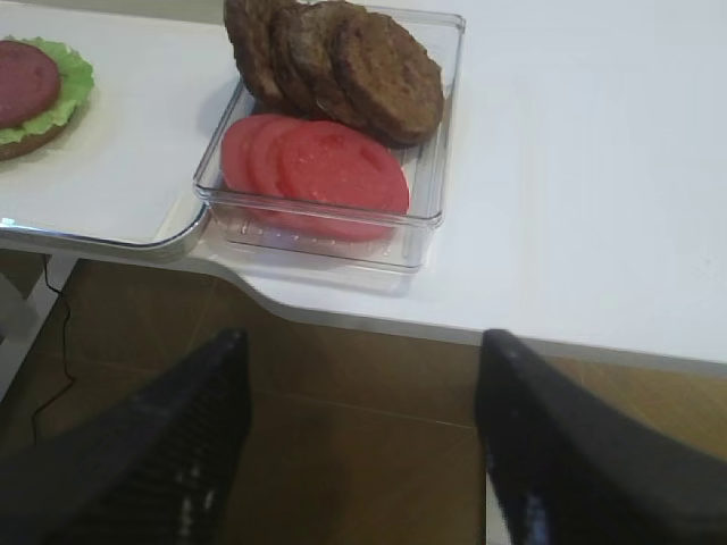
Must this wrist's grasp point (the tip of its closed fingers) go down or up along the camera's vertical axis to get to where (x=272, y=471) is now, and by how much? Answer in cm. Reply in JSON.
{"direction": "down", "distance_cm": 39.4}

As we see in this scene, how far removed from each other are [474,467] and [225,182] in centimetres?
95.0

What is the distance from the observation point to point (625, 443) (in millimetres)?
74

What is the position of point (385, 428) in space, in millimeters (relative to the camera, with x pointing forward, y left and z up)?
(1128, -38, -352)

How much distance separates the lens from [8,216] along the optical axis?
33.5cm

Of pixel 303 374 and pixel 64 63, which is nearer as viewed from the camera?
pixel 64 63

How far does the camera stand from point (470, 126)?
0.396 metres

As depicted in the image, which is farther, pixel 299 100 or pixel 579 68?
pixel 579 68

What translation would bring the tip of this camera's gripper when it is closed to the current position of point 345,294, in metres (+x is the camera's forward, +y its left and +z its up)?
(0.188, 0.011, 0.003)

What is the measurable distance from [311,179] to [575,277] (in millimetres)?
161

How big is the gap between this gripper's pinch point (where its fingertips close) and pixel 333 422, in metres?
1.062

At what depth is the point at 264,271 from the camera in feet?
1.044

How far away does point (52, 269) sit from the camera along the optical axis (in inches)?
50.27

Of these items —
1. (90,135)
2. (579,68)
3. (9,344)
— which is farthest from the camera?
(9,344)

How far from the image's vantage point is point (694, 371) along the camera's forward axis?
11.72 inches

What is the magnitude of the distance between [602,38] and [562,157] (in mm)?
151

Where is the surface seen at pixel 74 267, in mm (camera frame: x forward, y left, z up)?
(1347, 705, -29)

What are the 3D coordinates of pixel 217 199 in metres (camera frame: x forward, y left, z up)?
(0.292, 0.078, 0.029)

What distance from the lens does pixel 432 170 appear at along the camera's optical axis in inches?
14.42

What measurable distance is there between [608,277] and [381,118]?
163mm

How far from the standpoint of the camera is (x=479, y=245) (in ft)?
1.095

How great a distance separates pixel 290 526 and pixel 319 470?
0.357ft

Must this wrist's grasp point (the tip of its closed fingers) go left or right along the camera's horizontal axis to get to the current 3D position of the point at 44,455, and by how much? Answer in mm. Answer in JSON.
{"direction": "left", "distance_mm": 38}

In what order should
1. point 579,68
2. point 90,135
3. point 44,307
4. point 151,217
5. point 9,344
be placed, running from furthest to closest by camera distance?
point 44,307 → point 9,344 → point 579,68 → point 90,135 → point 151,217

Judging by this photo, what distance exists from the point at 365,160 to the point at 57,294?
1206 mm

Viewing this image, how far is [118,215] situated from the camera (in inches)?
13.28
